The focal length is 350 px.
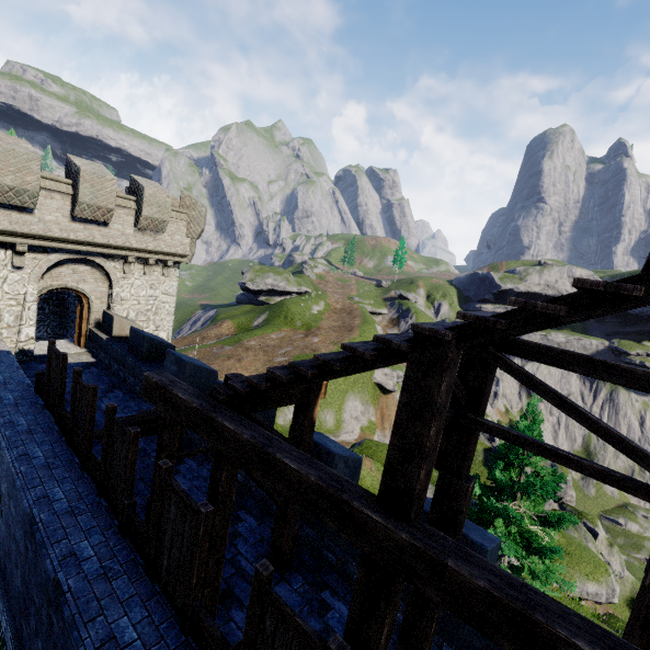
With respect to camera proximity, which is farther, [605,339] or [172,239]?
[605,339]

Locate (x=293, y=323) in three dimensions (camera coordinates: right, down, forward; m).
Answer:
(-4.87, -0.20, 53.69)

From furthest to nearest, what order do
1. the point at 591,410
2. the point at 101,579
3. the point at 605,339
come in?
the point at 605,339, the point at 591,410, the point at 101,579

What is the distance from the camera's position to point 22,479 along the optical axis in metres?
6.34

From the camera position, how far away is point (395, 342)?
302cm

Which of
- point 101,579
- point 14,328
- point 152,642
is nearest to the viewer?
point 152,642

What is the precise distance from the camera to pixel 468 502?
4.23 meters

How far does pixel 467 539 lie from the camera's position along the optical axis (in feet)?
18.0

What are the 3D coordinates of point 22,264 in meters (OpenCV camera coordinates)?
(-11.07, -2.21, 12.82)

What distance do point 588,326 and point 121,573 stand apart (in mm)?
88931

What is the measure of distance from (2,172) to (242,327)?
45599 millimetres

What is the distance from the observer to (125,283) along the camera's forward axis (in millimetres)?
16418

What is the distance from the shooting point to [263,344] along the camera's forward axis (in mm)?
45905

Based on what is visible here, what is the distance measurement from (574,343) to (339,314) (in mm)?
45092

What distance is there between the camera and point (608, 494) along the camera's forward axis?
57623mm

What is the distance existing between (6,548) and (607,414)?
8135 cm

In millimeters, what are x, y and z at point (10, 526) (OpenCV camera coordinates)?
(-5855, 3747, 6659)

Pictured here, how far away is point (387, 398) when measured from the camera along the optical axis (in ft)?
139

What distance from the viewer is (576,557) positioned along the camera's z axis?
926 inches

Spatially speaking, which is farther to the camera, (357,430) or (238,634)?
(357,430)

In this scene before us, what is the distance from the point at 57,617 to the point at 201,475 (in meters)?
4.29

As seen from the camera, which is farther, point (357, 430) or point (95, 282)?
point (357, 430)

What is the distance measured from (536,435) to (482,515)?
4.35m
